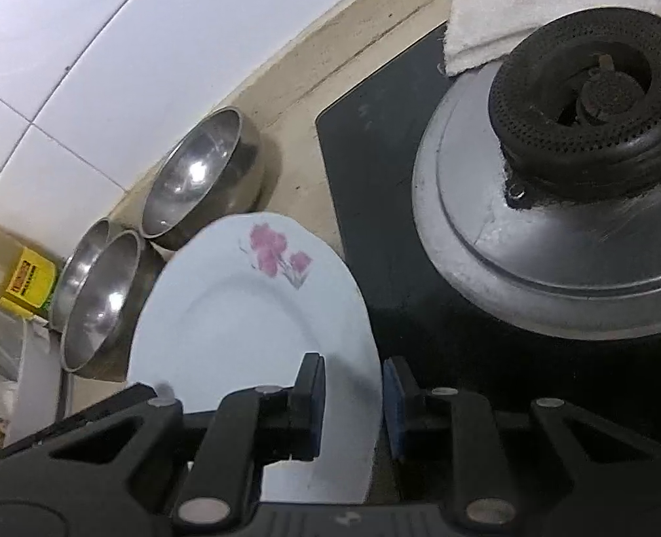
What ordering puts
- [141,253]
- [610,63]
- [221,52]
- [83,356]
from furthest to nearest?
[221,52], [83,356], [141,253], [610,63]

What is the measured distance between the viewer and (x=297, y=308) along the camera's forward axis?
0.594 feet

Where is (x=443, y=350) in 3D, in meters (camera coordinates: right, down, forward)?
(0.046, 0.033, 0.192)

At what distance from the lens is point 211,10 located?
34.9 cm

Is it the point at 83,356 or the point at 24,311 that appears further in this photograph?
the point at 24,311

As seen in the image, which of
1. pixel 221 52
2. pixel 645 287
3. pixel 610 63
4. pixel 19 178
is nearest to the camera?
pixel 645 287

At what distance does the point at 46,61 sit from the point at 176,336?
29.8 centimetres

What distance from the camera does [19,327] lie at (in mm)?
458

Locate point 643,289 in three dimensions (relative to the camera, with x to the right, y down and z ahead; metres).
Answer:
(0.106, 0.008, 0.141)

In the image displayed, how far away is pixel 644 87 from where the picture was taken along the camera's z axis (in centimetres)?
16.3

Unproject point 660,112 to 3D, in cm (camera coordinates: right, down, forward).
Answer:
(11.7, -5.5, 13.8)

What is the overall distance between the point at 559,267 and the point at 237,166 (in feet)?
0.714

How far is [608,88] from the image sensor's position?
0.168 m

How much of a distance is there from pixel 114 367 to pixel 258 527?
11.09 inches

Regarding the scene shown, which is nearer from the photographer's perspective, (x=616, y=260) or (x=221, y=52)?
(x=616, y=260)

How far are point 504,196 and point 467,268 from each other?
0.116 ft

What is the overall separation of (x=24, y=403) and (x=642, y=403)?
18.35 inches

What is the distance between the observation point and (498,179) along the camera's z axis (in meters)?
0.204

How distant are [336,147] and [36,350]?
1.194ft

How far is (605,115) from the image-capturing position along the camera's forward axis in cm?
16.6

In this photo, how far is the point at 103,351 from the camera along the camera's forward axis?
285mm

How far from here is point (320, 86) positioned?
0.394m

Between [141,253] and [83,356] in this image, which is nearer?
[141,253]
